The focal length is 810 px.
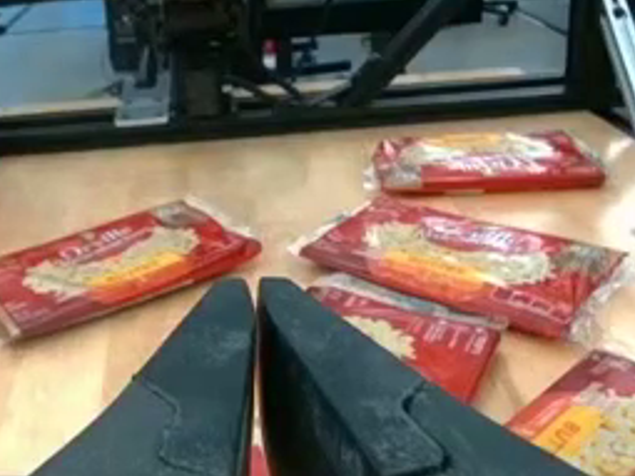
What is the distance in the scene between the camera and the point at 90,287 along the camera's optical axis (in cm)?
46.3

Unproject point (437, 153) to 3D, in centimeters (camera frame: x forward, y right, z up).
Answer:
(65.3, 9.1, 6.7)

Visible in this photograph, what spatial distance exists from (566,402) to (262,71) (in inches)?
20.01

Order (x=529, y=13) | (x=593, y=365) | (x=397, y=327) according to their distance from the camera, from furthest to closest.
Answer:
(x=529, y=13)
(x=397, y=327)
(x=593, y=365)

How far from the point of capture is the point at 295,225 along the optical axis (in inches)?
22.25

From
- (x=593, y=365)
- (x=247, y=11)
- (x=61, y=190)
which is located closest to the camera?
(x=593, y=365)

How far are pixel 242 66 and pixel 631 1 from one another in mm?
351

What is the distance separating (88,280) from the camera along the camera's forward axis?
47.3 centimetres

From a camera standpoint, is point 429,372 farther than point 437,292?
No

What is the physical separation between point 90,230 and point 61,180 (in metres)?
0.142

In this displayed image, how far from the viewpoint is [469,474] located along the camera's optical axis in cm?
6.2

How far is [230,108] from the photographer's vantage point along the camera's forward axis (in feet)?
2.492

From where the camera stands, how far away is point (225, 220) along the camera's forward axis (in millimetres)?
546

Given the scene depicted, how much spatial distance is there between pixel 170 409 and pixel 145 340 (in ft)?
1.238

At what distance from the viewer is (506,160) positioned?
25.13 inches

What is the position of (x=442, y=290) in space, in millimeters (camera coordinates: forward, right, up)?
(460, 66, -28)

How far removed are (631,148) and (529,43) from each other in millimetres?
3966

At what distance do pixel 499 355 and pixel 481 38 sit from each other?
444.2 centimetres

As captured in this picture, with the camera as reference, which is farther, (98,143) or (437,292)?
(98,143)

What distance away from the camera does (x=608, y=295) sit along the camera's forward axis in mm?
473

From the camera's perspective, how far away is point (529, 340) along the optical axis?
435 mm

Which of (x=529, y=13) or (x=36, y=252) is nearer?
(x=36, y=252)

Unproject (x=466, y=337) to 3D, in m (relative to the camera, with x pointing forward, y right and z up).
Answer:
(0.418, 0.071, -0.048)
